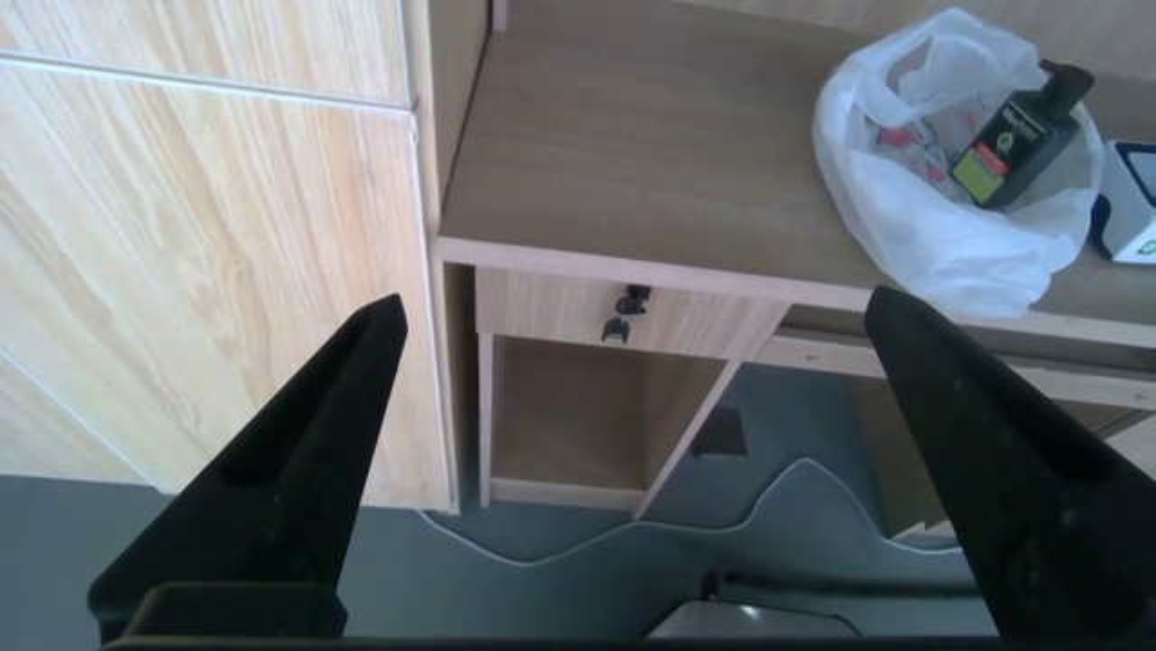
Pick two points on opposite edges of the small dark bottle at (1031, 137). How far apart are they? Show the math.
Actual size ≈ 6.5 cm
Edge pixels: (1000, 107), (1054, 158)
Size in the image = √((1054 − 1000)² + (158 − 107)²) = 74 px
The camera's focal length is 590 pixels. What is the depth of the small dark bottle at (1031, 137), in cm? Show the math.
Depth = focal length × actual size ÷ size in the image = 590 × 6.5 ÷ 74 = 51.8 cm
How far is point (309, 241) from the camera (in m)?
0.45
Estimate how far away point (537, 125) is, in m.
0.54
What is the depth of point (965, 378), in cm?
9.9
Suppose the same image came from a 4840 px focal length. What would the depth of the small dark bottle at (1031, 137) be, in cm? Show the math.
Depth = focal length × actual size ÷ size in the image = 4840 × 6.5 ÷ 74 = 425.1 cm
